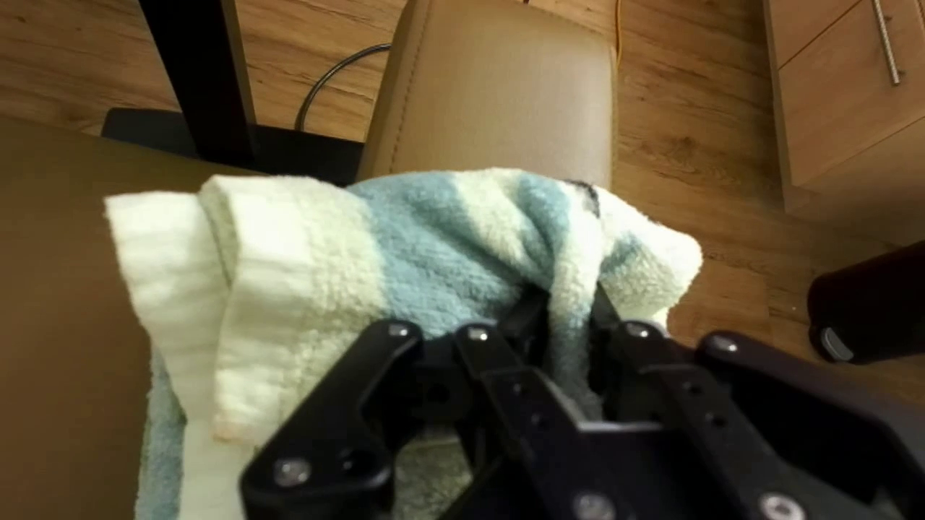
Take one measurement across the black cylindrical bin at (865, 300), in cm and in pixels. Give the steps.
Actual size ≈ 20.4 cm
Edge pixels: (866, 261), (866, 362)
Size in the image = 362 − 261 = 101 px
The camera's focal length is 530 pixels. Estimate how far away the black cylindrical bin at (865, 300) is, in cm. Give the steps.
Distance from the camera = focal length × actual size / size in the image = 530 × 20.4 / 101 = 107.0 cm
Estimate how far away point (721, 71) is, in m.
1.31
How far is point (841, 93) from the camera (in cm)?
102.9
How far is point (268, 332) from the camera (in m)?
0.14
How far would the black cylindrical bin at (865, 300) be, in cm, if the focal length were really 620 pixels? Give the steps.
Distance from the camera = focal length × actual size / size in the image = 620 × 20.4 / 101 = 125.2 cm
